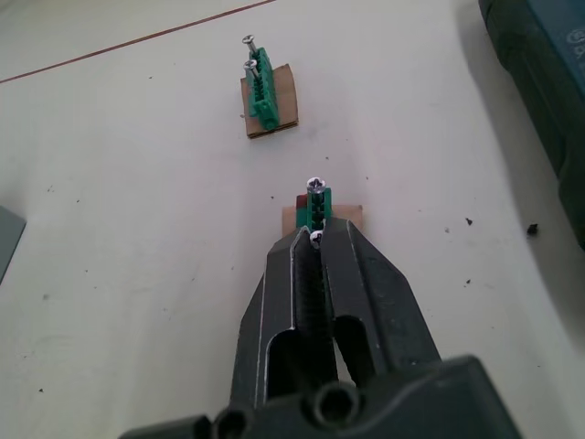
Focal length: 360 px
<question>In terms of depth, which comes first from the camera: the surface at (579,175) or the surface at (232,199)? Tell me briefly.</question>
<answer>The surface at (579,175).</answer>
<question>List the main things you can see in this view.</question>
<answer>Black gripper, green blocks, screws, cardboard pieces, dark case</answer>
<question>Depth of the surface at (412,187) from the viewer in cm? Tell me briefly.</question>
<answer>Depth: 12.7 centimeters.</answer>
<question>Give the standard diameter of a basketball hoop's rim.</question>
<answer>18 inches (about 46 cm)</answer>
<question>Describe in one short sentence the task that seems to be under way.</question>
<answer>The gripper seems to be picking up or placing a screw at a green holder.</answer>
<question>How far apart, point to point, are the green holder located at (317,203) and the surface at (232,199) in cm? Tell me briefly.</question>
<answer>My estimate is 3.9 centimeters.</answer>
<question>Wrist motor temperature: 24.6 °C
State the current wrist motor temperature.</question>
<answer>24.6 °C</answer>
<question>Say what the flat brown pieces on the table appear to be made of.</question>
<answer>Cardboard</answer>
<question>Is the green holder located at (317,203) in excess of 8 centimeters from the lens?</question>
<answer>yes</answer>
